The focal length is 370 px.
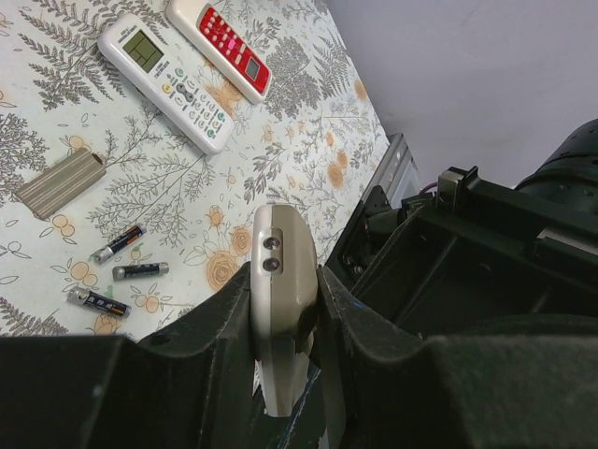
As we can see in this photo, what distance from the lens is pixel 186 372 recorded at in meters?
0.05

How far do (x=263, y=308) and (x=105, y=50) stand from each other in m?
0.28

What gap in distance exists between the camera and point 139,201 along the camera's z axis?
0.981 ft

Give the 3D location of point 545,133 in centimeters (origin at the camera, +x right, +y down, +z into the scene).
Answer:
(45.5, -16.9, 64.9)

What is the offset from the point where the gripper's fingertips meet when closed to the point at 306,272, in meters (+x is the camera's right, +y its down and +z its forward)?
(0.006, -0.004, -0.035)

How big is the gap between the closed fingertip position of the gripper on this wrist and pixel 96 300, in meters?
0.17

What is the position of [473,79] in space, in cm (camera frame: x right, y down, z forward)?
(32.2, -26.2, 64.3)

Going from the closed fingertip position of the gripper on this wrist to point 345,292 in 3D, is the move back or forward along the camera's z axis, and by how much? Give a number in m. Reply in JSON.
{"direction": "back", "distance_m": 0.041}

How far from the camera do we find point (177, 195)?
32.8 cm

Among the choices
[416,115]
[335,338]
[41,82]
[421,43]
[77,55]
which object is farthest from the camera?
[416,115]

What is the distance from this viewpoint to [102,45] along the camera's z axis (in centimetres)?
28.1

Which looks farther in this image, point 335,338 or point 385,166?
point 385,166

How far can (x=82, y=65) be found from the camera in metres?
0.28

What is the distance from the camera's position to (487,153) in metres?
0.71

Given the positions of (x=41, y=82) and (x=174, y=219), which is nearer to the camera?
(x=41, y=82)

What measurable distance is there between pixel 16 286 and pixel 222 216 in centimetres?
17.9

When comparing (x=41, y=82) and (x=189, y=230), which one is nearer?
(x=41, y=82)

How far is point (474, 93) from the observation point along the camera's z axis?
0.66 m

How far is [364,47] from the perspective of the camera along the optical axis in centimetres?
68.1

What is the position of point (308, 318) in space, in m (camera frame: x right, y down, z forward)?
(0.005, 0.028, 0.115)

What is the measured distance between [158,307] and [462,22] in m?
0.63

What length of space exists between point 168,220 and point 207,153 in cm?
7.6

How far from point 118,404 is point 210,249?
0.32 m

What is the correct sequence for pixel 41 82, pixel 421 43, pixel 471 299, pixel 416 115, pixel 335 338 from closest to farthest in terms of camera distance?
pixel 335 338 → pixel 471 299 → pixel 41 82 → pixel 421 43 → pixel 416 115

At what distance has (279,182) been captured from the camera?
44.1 cm

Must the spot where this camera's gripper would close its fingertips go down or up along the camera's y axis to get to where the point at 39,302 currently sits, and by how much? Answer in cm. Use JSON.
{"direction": "down", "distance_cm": 3.0}

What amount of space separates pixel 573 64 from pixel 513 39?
9.8cm
